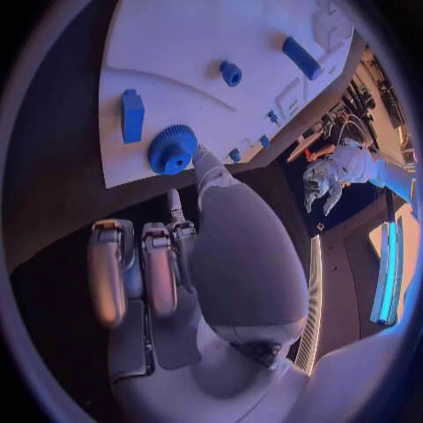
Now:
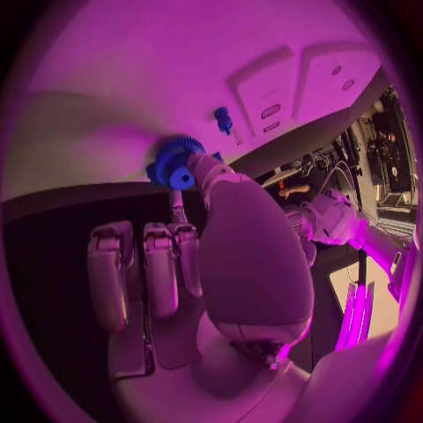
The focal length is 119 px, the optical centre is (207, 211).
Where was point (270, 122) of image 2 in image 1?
[293, 108]
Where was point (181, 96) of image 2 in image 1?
[259, 110]
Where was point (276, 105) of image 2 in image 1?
[295, 100]
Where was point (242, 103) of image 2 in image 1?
[280, 106]
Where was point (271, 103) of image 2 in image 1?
[293, 101]
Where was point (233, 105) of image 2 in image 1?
[276, 108]
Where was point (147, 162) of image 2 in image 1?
[232, 148]
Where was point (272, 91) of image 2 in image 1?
[293, 96]
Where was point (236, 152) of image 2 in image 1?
[274, 132]
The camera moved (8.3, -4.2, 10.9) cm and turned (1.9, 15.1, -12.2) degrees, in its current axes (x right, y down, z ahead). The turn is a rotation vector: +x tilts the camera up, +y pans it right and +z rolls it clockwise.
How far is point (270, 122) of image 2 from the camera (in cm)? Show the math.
Match in image 1: (293, 108)
Lens distortion: too large to triangulate
Depth ≈ 12.3 cm
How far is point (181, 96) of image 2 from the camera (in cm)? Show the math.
Match in image 1: (259, 110)
Lens distortion: too large to triangulate
Depth ≈ 7.0 cm
